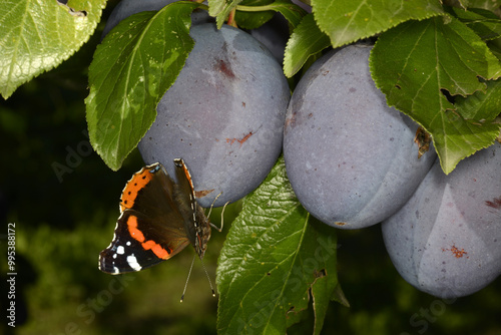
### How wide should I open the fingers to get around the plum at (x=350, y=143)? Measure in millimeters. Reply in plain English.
37mm wide.

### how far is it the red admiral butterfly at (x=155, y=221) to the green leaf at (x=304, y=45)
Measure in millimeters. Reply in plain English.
About 67mm apart.

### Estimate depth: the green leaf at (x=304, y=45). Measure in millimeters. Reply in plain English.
About 221mm from the camera.

